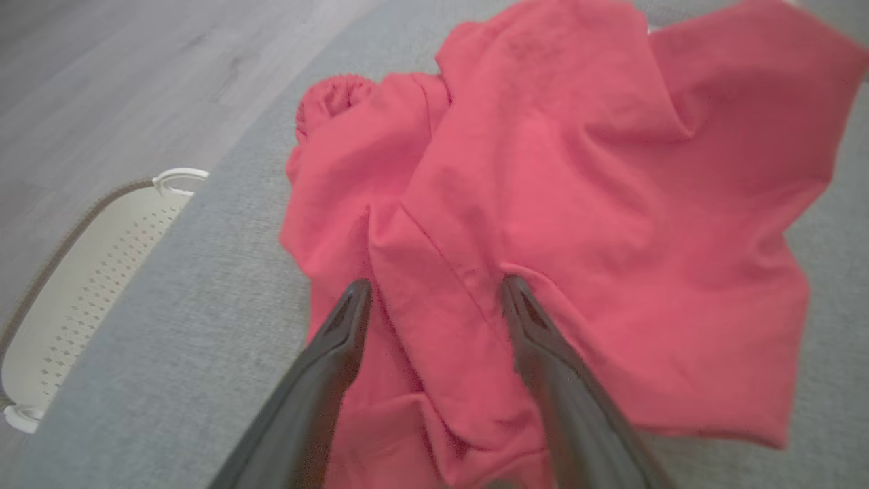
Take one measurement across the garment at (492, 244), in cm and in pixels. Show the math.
True span ≈ 16.5 cm
Edge pixels: (282, 244), (787, 244)
Apparent span = 787 - 282 = 505 px
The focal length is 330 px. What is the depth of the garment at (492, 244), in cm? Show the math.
Distance from the camera = focal length · true span / apparent span = 330 · 16.5 / 505 = 10.8 cm
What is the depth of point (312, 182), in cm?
11.4
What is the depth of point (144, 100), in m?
0.725
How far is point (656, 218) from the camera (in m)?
0.107
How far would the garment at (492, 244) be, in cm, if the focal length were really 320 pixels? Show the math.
Distance from the camera = focal length · true span / apparent span = 320 · 16.5 / 505 = 10.5 cm
